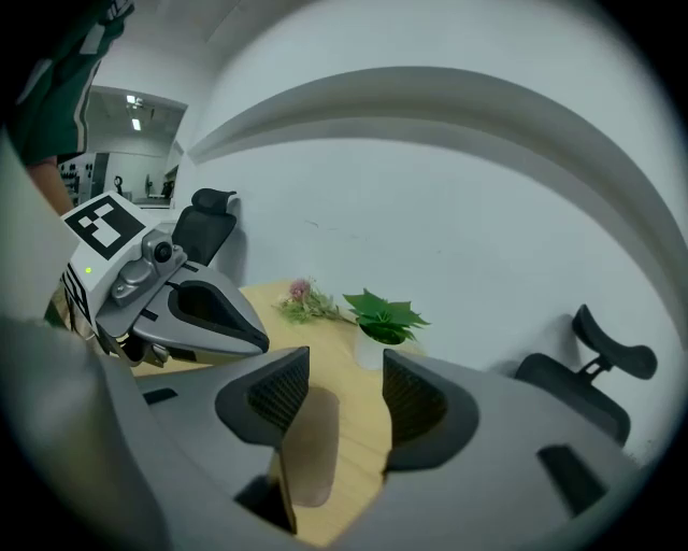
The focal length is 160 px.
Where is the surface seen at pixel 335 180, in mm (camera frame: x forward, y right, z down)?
(501, -37, -312)

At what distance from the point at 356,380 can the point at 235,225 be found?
99.9 cm

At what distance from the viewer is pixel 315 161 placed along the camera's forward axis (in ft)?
1.718

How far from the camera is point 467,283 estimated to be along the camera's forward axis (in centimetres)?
37.6

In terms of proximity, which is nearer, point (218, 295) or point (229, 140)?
point (218, 295)

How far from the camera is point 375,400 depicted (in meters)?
0.256

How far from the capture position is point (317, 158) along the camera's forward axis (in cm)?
51.8

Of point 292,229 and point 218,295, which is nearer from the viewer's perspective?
point 218,295

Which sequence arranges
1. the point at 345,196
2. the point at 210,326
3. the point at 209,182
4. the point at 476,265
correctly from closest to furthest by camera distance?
the point at 210,326 → the point at 476,265 → the point at 345,196 → the point at 209,182

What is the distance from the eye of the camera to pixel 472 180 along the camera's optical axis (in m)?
0.325

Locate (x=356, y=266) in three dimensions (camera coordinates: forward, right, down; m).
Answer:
(0.518, 0.031, -0.021)

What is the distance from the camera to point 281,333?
1.185 feet

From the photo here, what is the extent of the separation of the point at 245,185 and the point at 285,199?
36.9 cm

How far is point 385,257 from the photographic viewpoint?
471 millimetres

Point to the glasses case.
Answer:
(313, 447)

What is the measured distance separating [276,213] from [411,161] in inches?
21.93

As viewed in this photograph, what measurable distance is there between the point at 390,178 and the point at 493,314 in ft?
1.590

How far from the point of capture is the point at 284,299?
43.6cm
